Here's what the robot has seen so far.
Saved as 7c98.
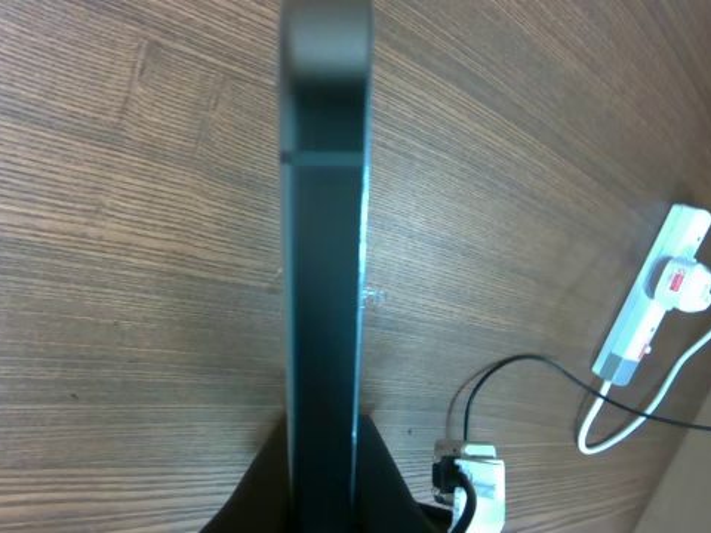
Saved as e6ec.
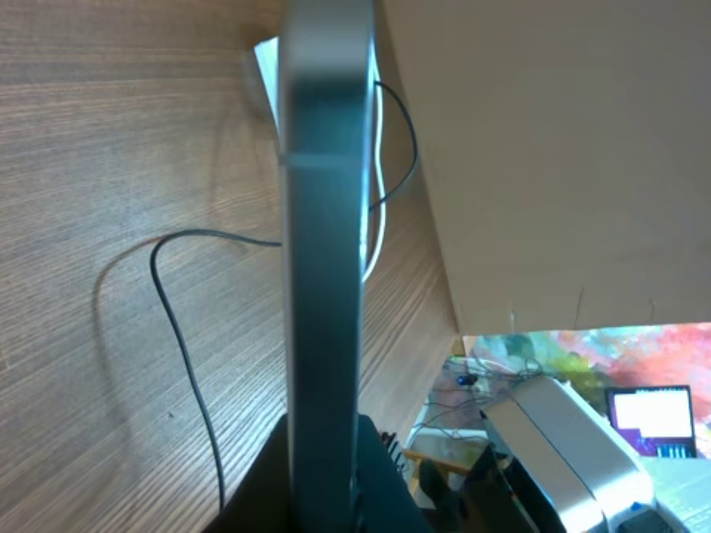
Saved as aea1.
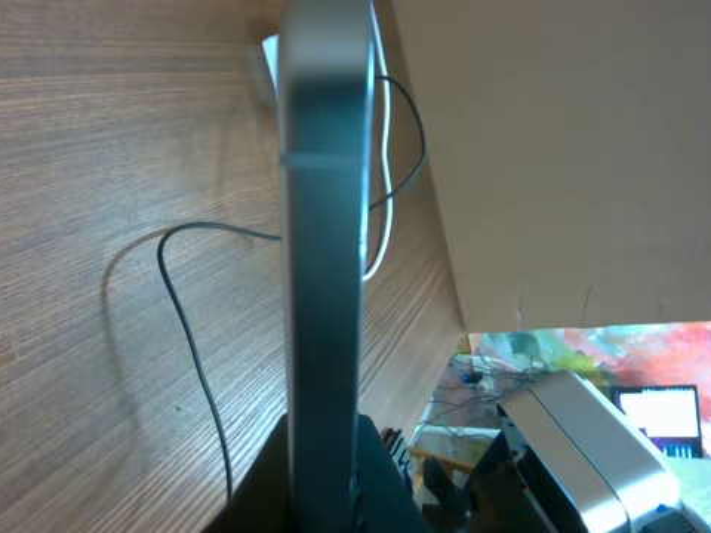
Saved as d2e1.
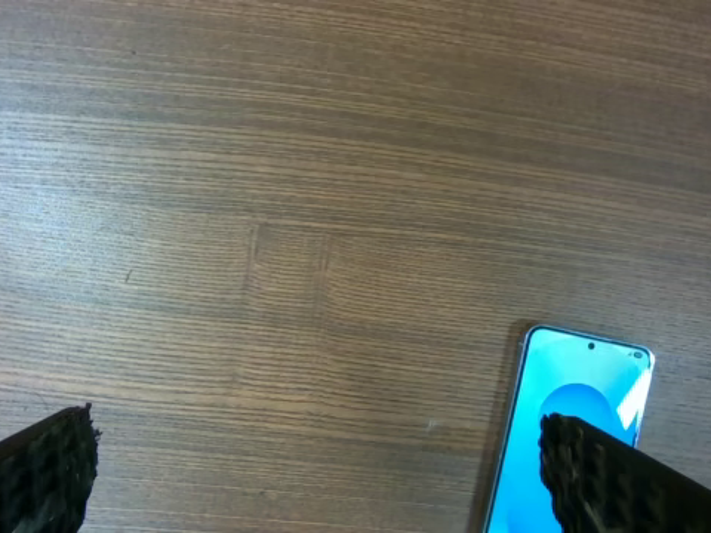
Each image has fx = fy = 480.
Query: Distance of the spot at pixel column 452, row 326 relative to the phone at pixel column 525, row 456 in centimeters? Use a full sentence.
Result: The 3D distance between the phone at pixel column 525, row 456 and the spot at pixel column 452, row 326 comes to 7.7 cm.
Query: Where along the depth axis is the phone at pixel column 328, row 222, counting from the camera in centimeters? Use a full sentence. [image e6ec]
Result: The estimated depth of the phone at pixel column 328, row 222 from the camera is 5.2 cm.
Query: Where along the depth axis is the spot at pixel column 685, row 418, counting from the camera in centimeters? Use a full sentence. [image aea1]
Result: The estimated depth of the spot at pixel column 685, row 418 from the camera is 220.0 cm.
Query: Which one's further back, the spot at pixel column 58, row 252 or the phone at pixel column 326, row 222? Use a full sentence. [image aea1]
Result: Of the spot at pixel column 58, row 252 and the phone at pixel column 326, row 222, the one with the larger depth is the spot at pixel column 58, row 252.
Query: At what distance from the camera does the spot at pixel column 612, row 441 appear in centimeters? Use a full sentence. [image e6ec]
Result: From where the picture was taken, the spot at pixel column 612, row 441 is about 12.0 cm away.
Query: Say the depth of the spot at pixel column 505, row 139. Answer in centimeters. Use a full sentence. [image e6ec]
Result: The picture puts the spot at pixel column 505, row 139 at a depth of 82.1 cm.
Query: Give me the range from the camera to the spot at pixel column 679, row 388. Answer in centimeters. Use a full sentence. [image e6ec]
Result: The z-distance from the camera to the spot at pixel column 679, row 388 is 221.4 cm.
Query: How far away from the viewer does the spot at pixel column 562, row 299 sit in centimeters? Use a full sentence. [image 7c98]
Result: The depth of the spot at pixel column 562, row 299 is 46.7 cm.
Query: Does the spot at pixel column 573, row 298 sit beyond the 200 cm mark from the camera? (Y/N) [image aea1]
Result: N
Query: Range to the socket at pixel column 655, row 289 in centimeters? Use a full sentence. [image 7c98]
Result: Judging by eye, the socket at pixel column 655, row 289 is 51.4 cm from the camera.
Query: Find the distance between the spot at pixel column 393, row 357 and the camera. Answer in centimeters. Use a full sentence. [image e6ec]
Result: From where the picture was taken, the spot at pixel column 393, row 357 is about 72.0 cm away.
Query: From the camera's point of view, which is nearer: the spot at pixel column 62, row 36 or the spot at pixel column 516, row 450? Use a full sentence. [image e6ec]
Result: For the spot at pixel column 62, row 36 versus the spot at pixel column 516, row 450, closer to the camera is the spot at pixel column 516, row 450.
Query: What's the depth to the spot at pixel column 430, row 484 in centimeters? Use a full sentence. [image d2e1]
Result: Looking through the camera, the spot at pixel column 430, row 484 is about 25.2 cm away.
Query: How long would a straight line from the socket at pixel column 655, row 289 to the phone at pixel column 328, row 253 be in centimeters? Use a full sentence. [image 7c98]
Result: The distance of the socket at pixel column 655, row 289 from the phone at pixel column 328, row 253 is about 55.9 cm.
